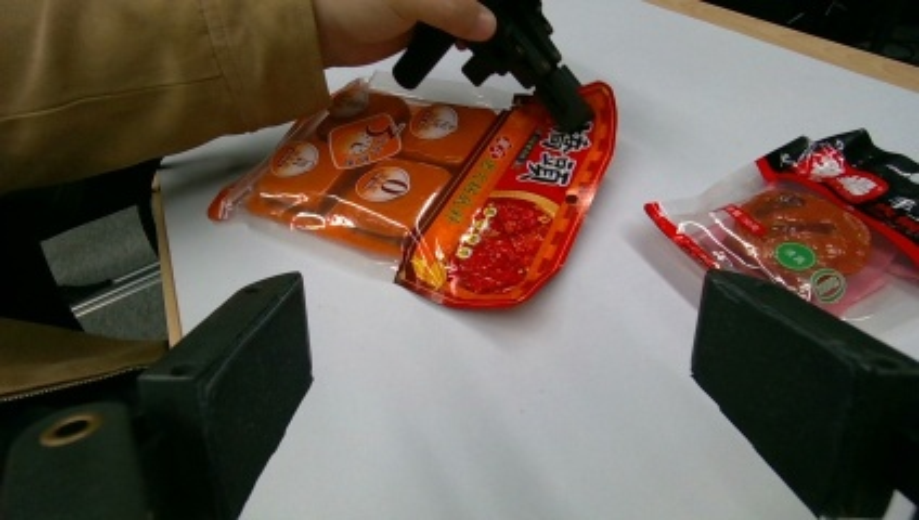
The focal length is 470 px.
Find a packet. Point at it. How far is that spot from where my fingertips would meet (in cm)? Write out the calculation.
Where the fingertips would meet: at (496, 287), depth ≈ 11.2 cm
Packet: at (447, 187), depth ≈ 30.6 cm
Forward = object depth - fingertip depth = 30.6 - 11.2 = 19.4 cm
Right of the fingertips ≈ -1.6 cm
Down from the fingertips ≈ -5.4 cm
Distance = sqrt(forward^2 + right^2 + down^2) = sqrt(19.4^2 + (-1.6)^2 + (-5.4)^2) = 20.2 cm
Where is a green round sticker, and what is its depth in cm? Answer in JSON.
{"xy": [796, 256], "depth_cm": 22.5}
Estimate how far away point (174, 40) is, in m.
0.28
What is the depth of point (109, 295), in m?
1.25
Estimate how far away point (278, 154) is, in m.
0.34
